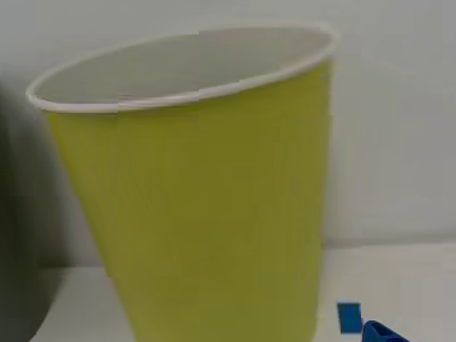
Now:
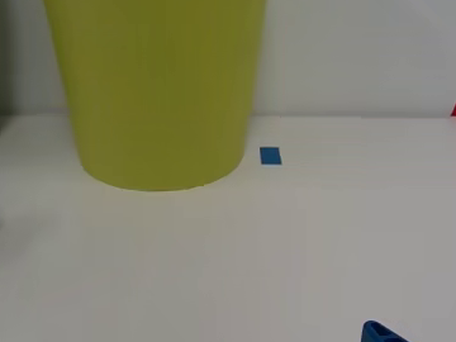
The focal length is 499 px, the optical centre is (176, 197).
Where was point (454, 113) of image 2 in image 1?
out of view
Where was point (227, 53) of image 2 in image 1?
[284, 249]
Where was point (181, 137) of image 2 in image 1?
[242, 337]
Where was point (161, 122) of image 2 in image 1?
[216, 326]
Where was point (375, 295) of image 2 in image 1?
out of view
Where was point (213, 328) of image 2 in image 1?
out of view
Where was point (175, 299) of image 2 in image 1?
out of view
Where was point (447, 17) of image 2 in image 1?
out of view
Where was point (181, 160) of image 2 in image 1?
out of view
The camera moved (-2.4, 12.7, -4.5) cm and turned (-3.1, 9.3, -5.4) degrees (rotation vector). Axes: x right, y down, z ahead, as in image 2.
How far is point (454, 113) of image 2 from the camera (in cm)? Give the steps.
Same point in image 1: out of view, so can't triangulate
Estimated depth ≈ 56.2 cm
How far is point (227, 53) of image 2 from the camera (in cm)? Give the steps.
Same point in image 1: (284, 249)
Lens distortion: small
Corrected for the turn = (284, 249) rotated by (3.1, -9.3, 5.4) degrees = (197, 227)
Parallax in y = 227 - 53 = 174 px
Pixels from centre = 227 - 197 = 30 px
Depth = (focal length * move down - pixels from centre * move ahead) / parallax = (499 * 12.7 - 30 * (-4.5)) / 174 = (6337.3 - (-135)) / 174 = 6472.3 / 174 = 37.2 cm
